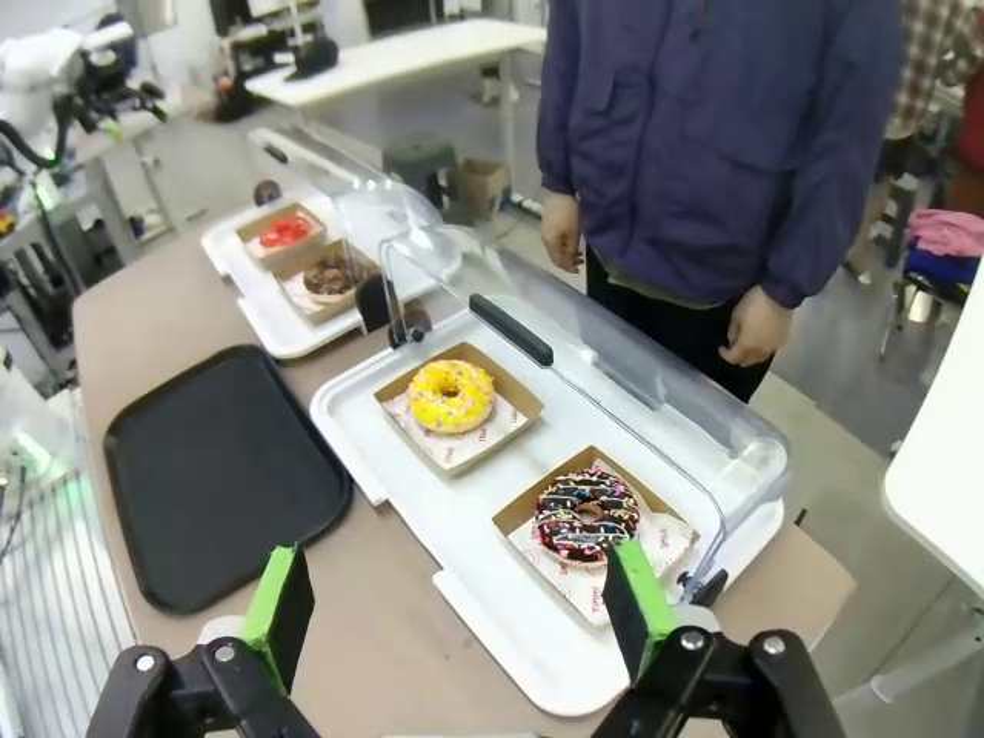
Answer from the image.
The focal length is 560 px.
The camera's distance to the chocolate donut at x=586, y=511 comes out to 49 cm.
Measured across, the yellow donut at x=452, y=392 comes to 9 cm.
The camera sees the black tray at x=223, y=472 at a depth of 58 cm.
